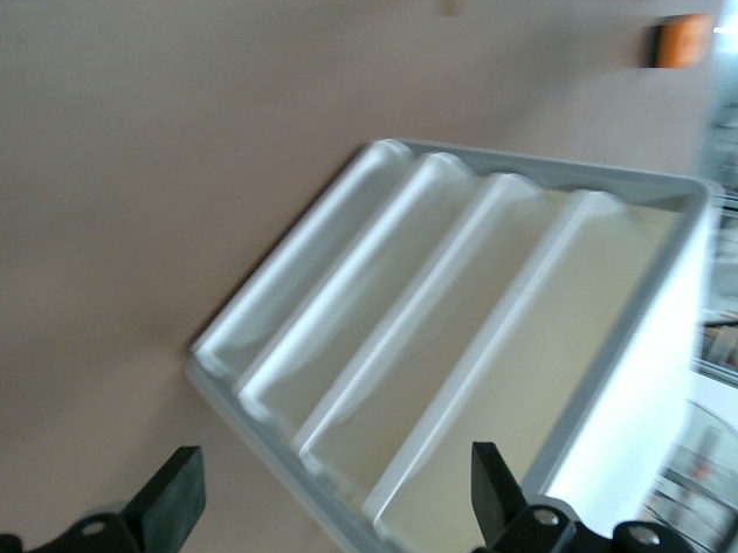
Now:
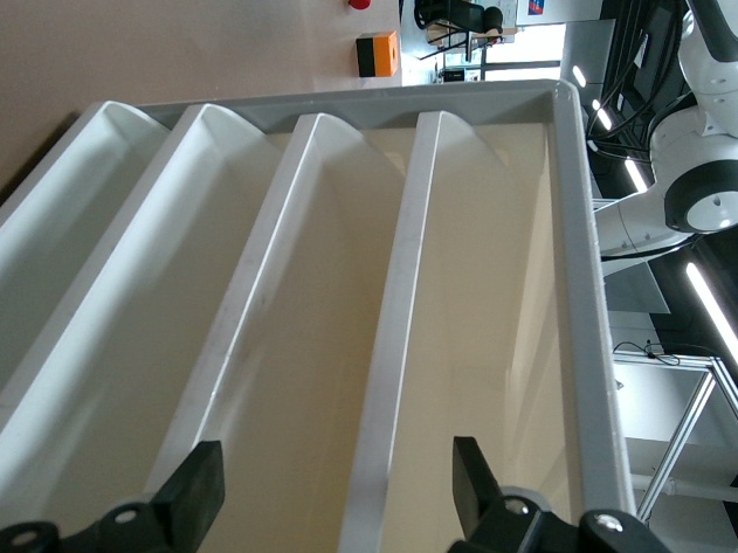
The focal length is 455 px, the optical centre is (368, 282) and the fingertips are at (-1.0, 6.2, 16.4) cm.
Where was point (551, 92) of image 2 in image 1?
[693, 194]
